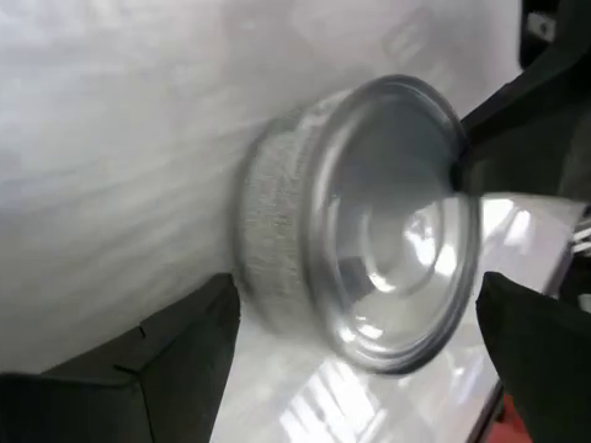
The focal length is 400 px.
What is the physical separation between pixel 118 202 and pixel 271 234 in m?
0.04

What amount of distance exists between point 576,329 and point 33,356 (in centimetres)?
10.7

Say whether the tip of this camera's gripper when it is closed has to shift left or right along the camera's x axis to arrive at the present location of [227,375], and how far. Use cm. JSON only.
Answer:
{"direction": "left", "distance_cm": 3.3}

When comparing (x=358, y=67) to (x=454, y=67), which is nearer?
(x=358, y=67)

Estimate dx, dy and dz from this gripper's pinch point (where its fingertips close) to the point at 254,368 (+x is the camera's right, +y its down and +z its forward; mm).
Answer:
(-29, 24, 13)

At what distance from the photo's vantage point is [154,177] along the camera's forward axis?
0.10 meters

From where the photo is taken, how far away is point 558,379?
0.231 ft

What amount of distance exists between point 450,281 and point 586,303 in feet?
1.49

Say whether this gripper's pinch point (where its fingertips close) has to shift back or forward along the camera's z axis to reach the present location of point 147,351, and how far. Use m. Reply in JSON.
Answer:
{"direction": "back", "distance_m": 0.043}

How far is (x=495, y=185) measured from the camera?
0.13m

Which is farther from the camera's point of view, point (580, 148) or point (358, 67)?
point (358, 67)

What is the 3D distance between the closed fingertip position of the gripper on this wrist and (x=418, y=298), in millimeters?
23

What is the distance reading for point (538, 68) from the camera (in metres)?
0.13

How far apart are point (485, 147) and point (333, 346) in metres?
0.08

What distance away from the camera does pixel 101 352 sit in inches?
2.61

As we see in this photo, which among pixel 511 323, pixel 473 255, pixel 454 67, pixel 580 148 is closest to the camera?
pixel 511 323

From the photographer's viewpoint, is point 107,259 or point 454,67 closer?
point 107,259

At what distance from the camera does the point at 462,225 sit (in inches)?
5.26

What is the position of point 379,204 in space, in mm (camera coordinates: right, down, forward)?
(23, -5, 108)

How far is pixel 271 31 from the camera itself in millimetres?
121

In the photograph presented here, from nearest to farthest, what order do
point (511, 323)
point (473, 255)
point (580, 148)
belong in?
point (511, 323) → point (580, 148) → point (473, 255)

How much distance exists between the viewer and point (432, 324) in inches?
4.80

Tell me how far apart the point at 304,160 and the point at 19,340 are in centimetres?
7.2

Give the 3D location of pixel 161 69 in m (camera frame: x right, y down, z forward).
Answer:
(-0.033, -0.038, 0.101)

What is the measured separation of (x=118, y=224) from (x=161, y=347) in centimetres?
4.0

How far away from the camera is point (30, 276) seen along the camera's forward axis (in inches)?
3.34

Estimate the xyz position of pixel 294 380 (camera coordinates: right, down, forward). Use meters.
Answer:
(0.000, 0.053, 0.132)
